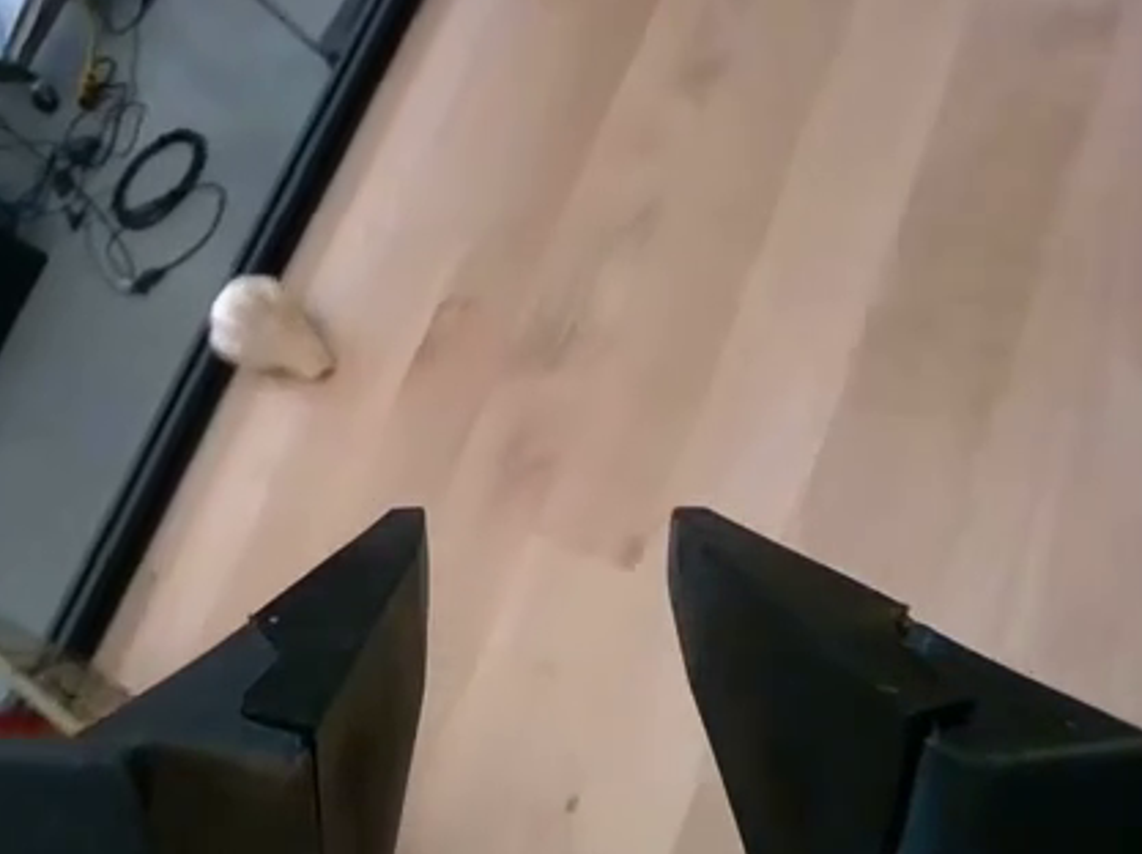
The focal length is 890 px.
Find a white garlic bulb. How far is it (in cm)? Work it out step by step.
Pixel: (269, 340)
Endpoints: (210, 316), (319, 333)
Size in the image = √((319 - 210)² + (333 - 316)²) = 110 px
Physical size ≈ 5.3 cm
Depth = focal length · physical size / size in the image = 890 · 5.3 / 110 = 42.9 cm
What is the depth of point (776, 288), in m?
0.337
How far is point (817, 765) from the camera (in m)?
0.070
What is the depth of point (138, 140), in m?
2.375
